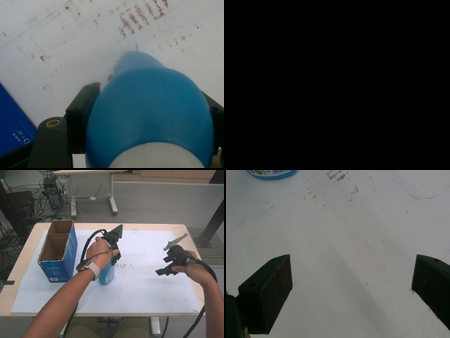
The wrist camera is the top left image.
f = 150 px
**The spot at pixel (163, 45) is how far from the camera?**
202 mm

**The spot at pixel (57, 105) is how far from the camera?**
233 mm

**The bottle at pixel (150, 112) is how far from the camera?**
64 mm

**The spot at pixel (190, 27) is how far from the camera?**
193 mm

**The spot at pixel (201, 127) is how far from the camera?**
64 mm

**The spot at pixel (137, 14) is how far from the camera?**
195 mm

